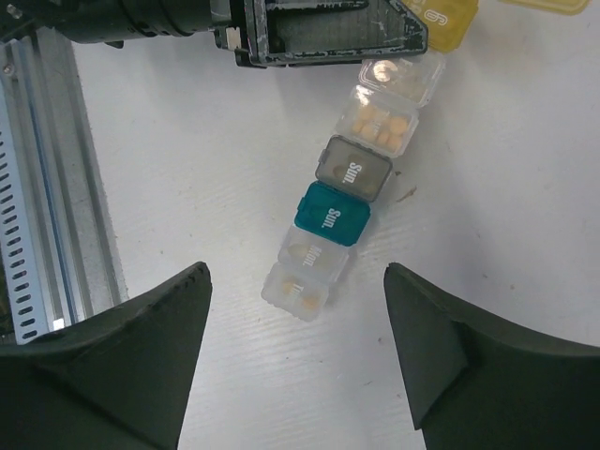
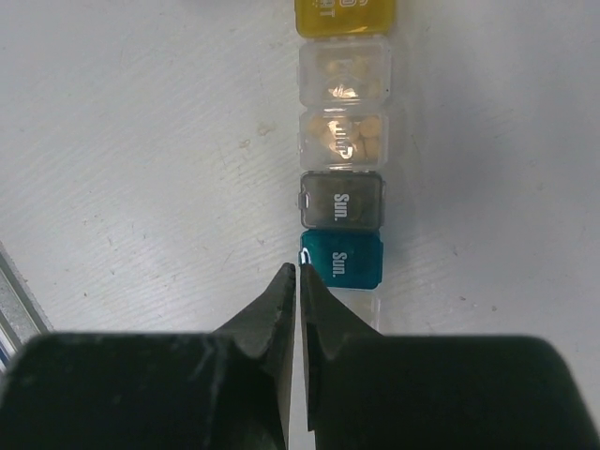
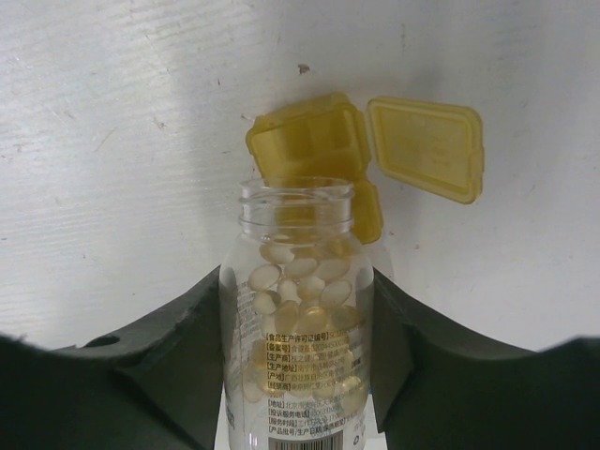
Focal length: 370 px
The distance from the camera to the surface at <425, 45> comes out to 128 mm.
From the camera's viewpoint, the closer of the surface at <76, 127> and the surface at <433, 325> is the surface at <433, 325>.
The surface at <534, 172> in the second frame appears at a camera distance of 172 mm.
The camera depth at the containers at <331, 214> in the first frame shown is 211 mm.
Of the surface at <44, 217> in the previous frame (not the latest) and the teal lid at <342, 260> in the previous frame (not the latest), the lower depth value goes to the teal lid at <342, 260> in the previous frame (not the latest).
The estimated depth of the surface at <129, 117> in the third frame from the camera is 144 mm.
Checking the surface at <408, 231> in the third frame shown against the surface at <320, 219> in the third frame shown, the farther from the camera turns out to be the surface at <408, 231> in the third frame shown.
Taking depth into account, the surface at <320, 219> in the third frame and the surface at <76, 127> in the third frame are 111 mm apart.
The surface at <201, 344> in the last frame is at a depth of 96 mm.
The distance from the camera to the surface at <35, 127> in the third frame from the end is 341 mm.
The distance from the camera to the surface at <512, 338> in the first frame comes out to 75 mm.
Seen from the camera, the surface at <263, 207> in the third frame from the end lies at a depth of 271 mm.
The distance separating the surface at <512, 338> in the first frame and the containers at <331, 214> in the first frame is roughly 143 mm.
